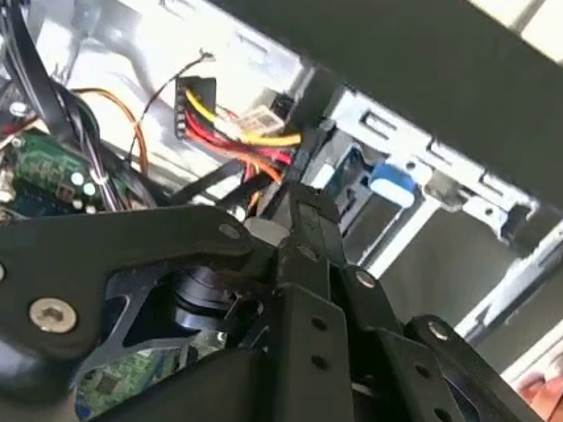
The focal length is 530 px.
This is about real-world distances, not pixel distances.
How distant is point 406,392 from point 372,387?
12 millimetres

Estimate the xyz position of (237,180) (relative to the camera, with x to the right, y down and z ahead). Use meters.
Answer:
(-0.029, -0.020, 0.352)

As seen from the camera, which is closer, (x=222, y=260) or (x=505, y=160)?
(x=222, y=260)

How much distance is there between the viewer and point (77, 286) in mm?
76

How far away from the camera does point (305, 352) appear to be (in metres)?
0.081

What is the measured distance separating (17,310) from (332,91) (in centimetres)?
11.8

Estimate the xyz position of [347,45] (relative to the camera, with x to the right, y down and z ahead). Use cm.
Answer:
(1.8, -4.6, 15.1)

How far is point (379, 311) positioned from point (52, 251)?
69 mm

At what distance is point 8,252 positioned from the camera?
0.247 ft

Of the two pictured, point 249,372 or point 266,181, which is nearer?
point 249,372

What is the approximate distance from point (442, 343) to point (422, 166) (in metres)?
0.084

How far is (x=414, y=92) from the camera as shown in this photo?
0.157 metres

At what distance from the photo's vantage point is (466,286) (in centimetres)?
24.7

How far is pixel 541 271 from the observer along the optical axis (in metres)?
0.191

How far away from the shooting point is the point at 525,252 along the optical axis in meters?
0.187

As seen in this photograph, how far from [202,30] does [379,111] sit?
5.8cm

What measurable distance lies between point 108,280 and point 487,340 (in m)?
0.164

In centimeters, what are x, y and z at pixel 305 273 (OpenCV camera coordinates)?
(0.5, 1.4, 11.3)

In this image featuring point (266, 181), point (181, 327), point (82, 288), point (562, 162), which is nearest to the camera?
point (82, 288)

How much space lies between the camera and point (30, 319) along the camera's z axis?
6.7 centimetres

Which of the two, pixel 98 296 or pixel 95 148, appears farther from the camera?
pixel 95 148

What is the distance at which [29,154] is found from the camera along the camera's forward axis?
334mm

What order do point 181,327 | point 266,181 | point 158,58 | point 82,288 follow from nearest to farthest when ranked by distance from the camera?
point 82,288 → point 181,327 → point 266,181 → point 158,58
